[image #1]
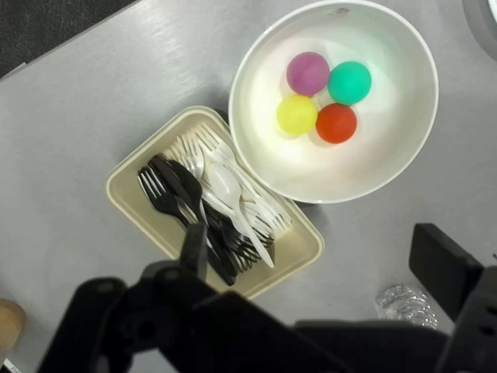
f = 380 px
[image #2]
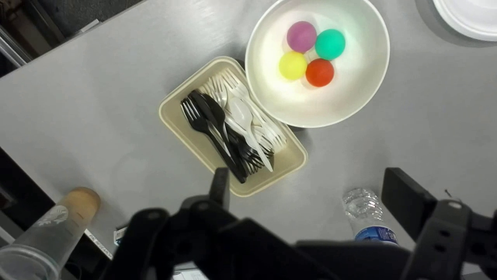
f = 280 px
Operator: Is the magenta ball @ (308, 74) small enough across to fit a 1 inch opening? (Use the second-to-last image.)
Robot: No
